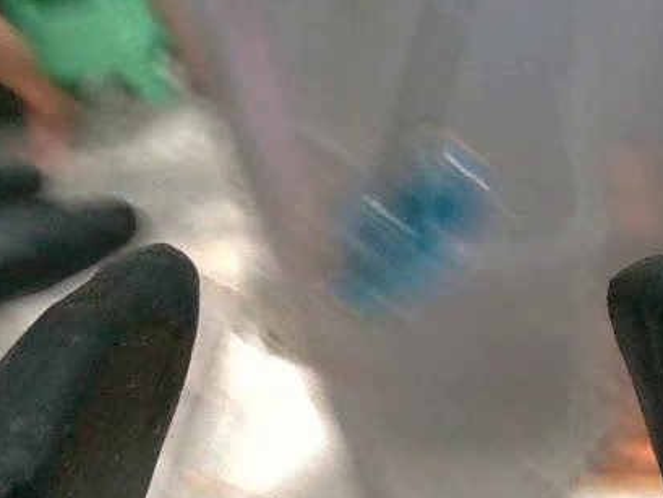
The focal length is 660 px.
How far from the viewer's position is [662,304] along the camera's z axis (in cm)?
8.5

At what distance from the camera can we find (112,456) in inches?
2.82

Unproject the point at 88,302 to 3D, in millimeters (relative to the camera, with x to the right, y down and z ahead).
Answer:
(-28, 6, 78)

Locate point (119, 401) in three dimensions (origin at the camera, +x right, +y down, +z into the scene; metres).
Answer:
(-0.023, 0.016, 0.072)

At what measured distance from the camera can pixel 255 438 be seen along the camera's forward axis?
3.115 ft

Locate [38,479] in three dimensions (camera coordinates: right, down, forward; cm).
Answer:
(-2.5, 2.0, 5.8)

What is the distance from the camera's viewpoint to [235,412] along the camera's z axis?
98.8 cm

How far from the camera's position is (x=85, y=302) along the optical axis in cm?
7.8

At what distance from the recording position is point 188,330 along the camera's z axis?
9.8 centimetres

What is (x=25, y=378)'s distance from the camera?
65mm

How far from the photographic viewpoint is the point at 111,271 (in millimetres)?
90

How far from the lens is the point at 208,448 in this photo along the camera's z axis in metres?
0.95
